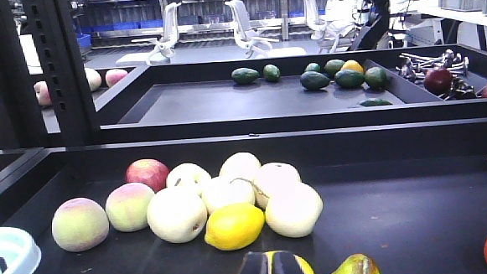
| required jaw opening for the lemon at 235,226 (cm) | 8 |
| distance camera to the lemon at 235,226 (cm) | 58 |
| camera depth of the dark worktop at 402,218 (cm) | 65 |
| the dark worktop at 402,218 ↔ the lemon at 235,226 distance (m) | 0.27 |
